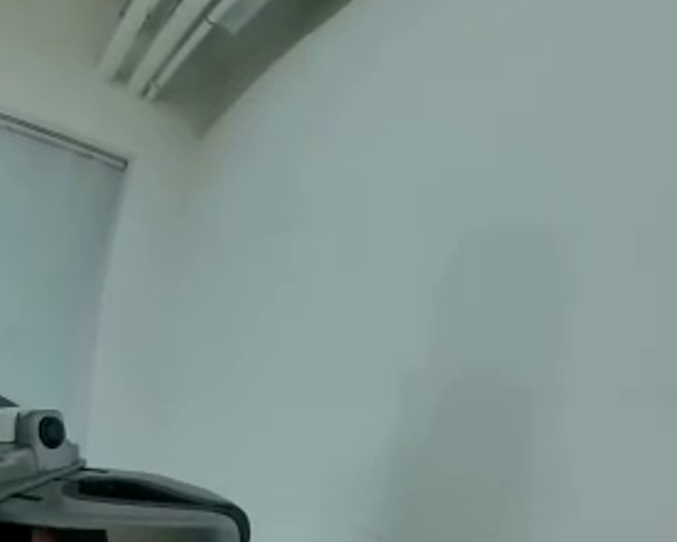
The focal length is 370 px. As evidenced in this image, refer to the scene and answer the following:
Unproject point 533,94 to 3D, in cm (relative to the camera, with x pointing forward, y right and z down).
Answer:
(61.3, 33.1, -32.3)

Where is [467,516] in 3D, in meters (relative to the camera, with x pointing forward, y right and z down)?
(0.435, 0.189, 0.342)

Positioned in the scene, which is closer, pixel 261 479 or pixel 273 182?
pixel 261 479

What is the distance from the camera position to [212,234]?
49.27 inches

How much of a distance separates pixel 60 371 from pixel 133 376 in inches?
10.69

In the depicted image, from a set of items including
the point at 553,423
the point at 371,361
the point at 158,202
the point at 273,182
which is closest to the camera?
the point at 553,423

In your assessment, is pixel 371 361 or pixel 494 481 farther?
pixel 371 361

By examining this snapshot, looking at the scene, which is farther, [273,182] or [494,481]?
[273,182]

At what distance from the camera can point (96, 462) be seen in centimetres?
104.1

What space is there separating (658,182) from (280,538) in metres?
0.898

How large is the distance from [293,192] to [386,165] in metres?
0.297

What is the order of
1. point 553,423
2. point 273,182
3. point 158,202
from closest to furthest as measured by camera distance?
1. point 553,423
2. point 273,182
3. point 158,202

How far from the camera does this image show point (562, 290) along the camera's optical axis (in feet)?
1.565

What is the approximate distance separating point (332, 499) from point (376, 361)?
266 mm

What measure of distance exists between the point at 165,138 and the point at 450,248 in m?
1.461

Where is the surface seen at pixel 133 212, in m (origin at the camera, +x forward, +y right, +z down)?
(1.422, -0.808, -0.264)

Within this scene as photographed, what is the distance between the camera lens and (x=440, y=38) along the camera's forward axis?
0.838m

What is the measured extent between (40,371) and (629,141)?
1669 millimetres

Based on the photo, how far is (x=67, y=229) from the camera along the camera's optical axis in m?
1.257

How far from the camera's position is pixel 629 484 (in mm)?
330

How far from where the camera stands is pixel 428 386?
556 mm

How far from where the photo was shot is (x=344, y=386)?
66.1 centimetres

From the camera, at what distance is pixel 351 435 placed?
611mm
